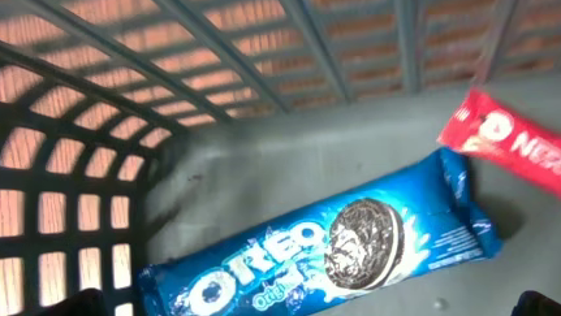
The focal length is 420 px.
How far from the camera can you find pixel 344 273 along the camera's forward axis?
0.710ft

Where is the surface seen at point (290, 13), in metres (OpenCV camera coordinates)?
(0.004, -0.049, 0.144)

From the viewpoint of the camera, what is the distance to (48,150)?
8.33 inches

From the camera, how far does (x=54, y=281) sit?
0.215m

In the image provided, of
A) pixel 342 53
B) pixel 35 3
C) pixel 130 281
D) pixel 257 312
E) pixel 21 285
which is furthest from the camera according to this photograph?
pixel 130 281

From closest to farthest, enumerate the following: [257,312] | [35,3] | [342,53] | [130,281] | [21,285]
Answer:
[35,3]
[342,53]
[21,285]
[257,312]
[130,281]

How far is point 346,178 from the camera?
0.244 meters

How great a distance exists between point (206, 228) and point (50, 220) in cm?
8.7

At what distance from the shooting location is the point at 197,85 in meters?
0.201

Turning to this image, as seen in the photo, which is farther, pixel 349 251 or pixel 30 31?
pixel 349 251

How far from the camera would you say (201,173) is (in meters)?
0.274

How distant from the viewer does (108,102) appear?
0.690 ft

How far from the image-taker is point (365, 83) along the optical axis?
0.684 feet

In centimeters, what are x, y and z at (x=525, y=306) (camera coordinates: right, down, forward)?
(5.2, 3.2, 8.7)

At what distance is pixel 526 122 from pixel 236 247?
0.553 ft

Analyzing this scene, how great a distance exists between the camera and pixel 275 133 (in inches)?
10.16

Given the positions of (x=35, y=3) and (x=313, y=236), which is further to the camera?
(x=313, y=236)

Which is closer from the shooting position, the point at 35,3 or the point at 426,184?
the point at 35,3

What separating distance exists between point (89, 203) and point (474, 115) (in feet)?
0.707

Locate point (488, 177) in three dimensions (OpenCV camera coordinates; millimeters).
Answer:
(111, 10, 219)

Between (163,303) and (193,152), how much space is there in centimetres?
9.3

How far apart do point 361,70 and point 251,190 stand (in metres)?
0.106

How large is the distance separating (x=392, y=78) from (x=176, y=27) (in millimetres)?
106
